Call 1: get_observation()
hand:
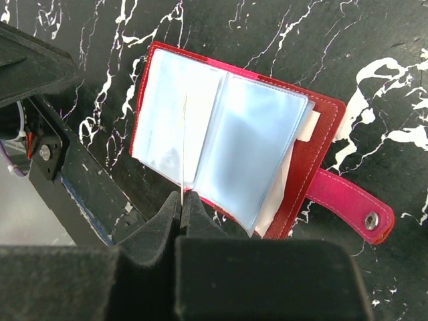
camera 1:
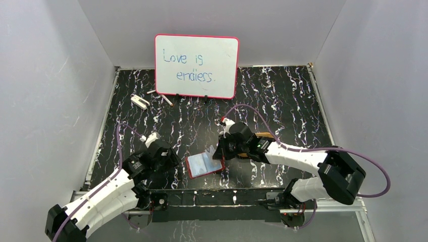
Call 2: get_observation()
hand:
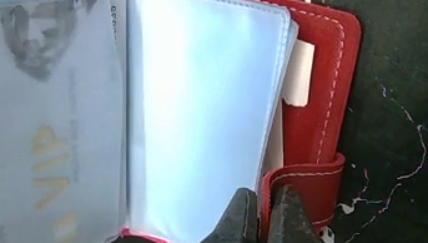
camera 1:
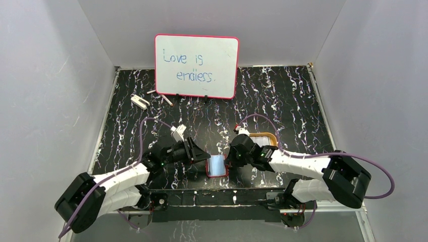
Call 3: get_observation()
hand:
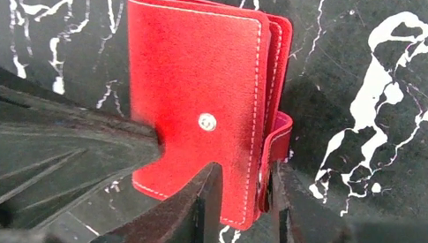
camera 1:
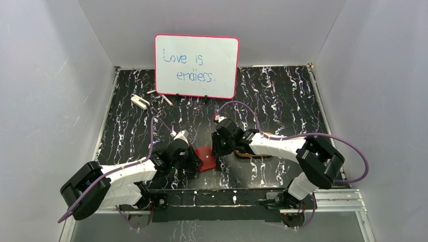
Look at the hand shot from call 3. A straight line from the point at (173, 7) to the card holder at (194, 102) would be 4cm long.
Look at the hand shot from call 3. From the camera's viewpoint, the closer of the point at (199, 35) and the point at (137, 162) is the point at (199, 35).
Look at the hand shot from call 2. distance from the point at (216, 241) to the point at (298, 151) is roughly 7cm
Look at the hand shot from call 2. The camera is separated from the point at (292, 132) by 16cm.
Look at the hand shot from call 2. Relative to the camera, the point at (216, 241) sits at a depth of 10cm.
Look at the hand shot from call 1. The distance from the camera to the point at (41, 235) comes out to 40cm.
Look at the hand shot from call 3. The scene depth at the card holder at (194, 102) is 17cm.
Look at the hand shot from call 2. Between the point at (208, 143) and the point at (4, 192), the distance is 6cm.
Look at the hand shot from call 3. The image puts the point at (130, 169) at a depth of 19cm.
